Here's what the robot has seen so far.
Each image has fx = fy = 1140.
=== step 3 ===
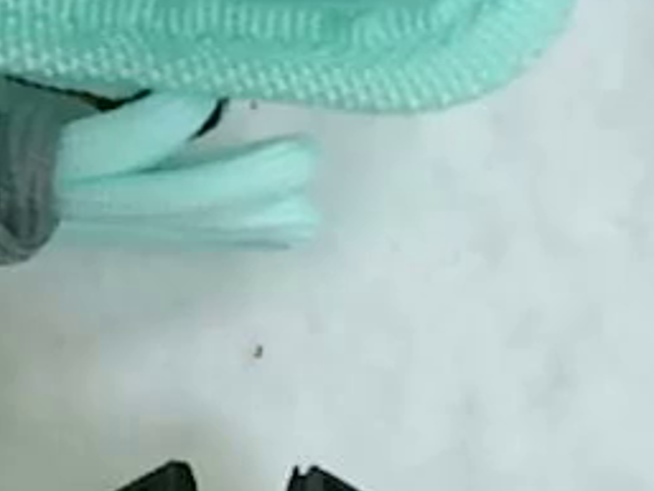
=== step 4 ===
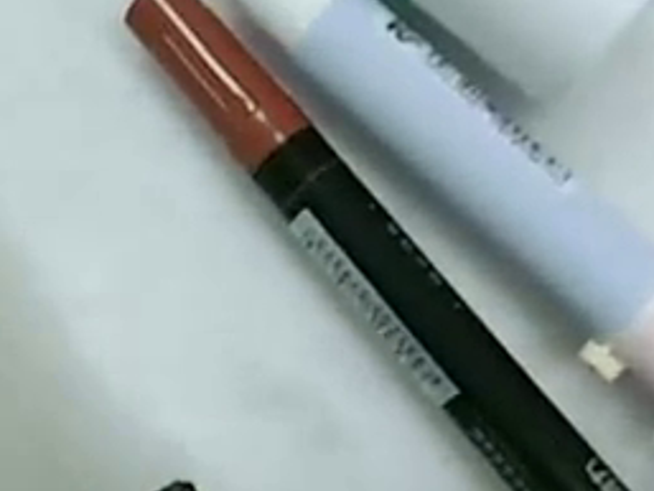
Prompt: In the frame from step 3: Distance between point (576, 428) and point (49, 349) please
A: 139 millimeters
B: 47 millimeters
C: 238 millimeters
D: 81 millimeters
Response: D: 81 millimeters

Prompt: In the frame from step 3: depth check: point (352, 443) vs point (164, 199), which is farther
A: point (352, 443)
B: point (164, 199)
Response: A: point (352, 443)

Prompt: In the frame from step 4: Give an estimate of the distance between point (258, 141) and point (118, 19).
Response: 27 millimeters.

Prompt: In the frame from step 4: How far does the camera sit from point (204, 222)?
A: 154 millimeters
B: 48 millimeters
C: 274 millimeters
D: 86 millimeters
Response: A: 154 millimeters

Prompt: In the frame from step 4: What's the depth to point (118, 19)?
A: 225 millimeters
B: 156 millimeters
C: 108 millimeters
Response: B: 156 millimeters

